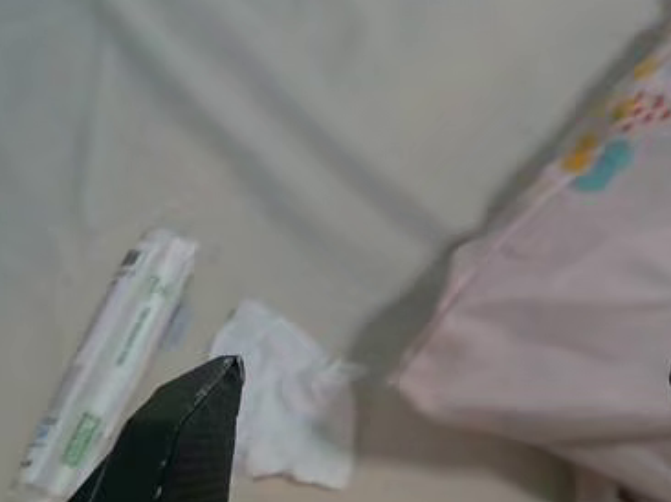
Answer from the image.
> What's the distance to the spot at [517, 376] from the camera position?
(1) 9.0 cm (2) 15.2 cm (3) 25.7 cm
3
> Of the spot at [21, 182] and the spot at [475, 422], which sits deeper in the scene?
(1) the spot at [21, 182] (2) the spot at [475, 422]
1
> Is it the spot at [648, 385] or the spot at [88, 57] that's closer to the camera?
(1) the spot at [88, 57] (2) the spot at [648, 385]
2
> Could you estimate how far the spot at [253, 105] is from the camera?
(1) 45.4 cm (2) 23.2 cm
1
